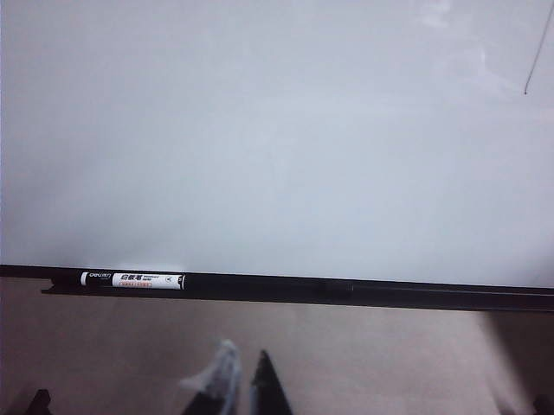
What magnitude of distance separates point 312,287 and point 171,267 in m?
0.160

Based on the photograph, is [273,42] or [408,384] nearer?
[273,42]

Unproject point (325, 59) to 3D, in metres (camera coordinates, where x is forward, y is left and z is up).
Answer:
(0.329, -0.035, 0.125)

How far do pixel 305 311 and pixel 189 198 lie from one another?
66.1 cm

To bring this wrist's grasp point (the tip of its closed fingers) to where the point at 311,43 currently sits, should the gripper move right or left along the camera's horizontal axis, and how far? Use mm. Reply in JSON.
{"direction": "right", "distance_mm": 31}

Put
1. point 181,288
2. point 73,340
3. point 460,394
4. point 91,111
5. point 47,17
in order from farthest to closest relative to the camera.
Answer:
point 460,394 > point 73,340 > point 181,288 > point 91,111 > point 47,17

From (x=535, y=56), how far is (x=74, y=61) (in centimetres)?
38.6

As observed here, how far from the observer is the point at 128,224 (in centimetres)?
41.5

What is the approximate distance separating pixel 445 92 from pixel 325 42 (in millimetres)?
113

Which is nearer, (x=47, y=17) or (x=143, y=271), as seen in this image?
(x=47, y=17)

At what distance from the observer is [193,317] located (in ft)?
2.870

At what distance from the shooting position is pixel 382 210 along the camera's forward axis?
0.404m

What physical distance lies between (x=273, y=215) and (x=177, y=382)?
75.1 centimetres

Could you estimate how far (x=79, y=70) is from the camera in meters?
0.336

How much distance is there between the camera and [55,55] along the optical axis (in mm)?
330

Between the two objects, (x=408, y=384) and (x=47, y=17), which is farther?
(x=408, y=384)

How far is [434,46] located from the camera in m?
0.323

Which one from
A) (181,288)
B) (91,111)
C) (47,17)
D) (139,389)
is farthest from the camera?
(139,389)

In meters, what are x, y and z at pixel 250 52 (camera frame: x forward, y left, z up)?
(0.327, 0.028, 0.130)

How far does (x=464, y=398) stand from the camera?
1.128 meters

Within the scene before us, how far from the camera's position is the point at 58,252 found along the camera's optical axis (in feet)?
1.423

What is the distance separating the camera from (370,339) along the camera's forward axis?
1056 mm

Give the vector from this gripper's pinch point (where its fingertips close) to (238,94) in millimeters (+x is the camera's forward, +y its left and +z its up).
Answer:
(251, 31, 138)

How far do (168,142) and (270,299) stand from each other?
0.198 metres

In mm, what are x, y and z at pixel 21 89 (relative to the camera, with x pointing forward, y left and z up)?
(344, 230, 104)

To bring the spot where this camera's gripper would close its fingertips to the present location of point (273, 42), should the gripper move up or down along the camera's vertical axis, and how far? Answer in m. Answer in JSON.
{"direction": "up", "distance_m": 0.174}

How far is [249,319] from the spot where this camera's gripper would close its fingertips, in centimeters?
86.8
